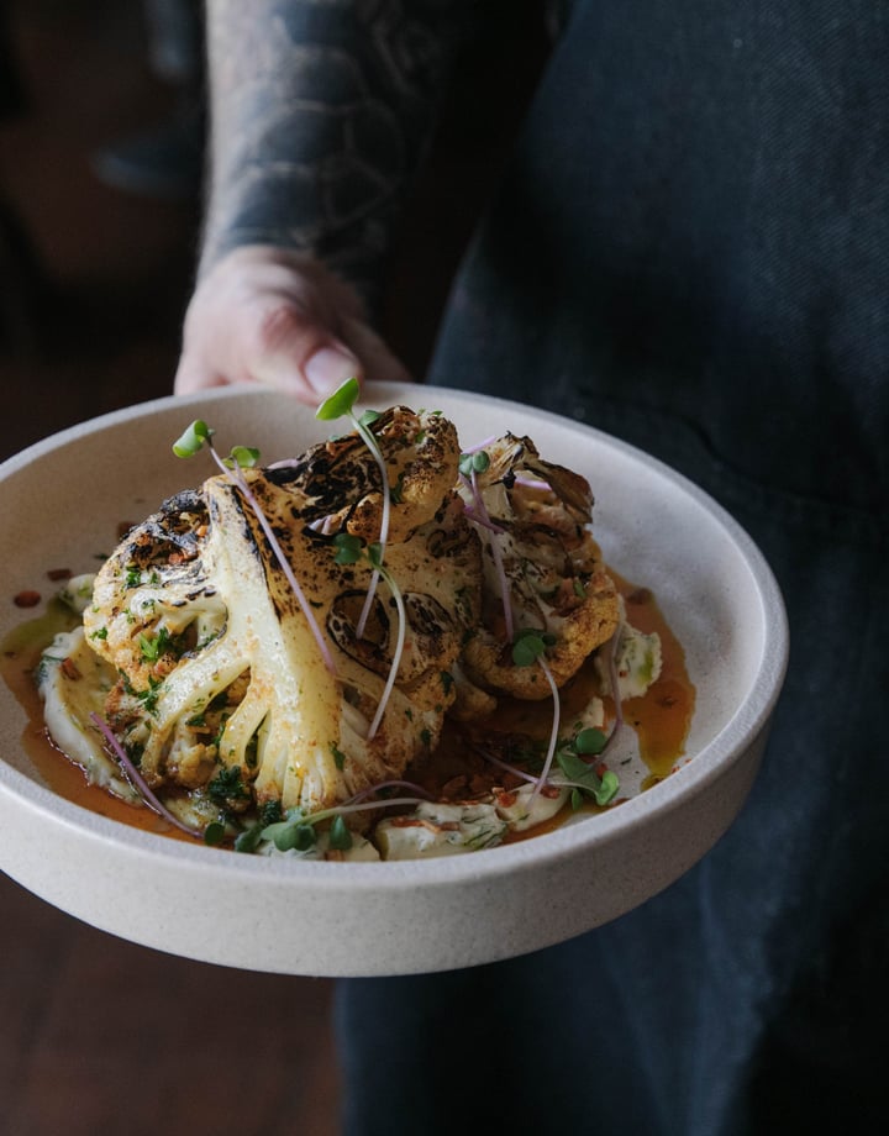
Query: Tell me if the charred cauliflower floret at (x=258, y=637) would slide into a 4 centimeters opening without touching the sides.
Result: Nope.
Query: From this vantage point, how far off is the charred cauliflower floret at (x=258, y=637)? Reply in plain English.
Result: Depth: 49.6 centimeters.
